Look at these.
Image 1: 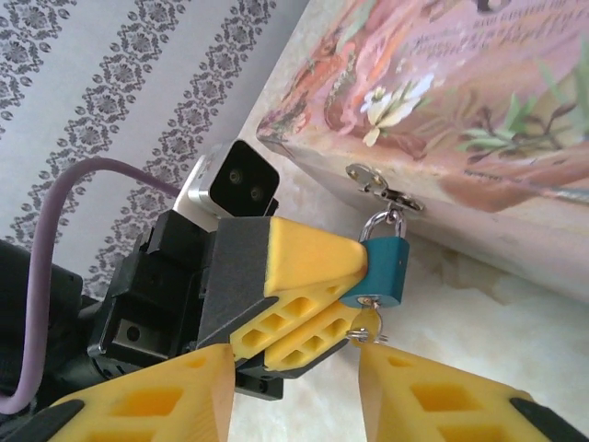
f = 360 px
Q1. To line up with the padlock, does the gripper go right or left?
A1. right

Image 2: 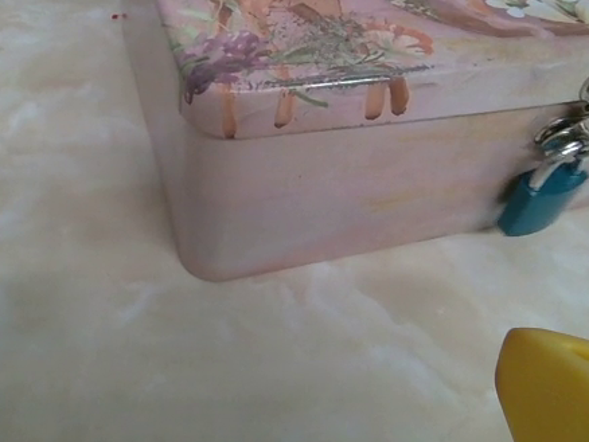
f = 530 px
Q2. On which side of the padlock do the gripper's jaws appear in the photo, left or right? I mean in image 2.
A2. left

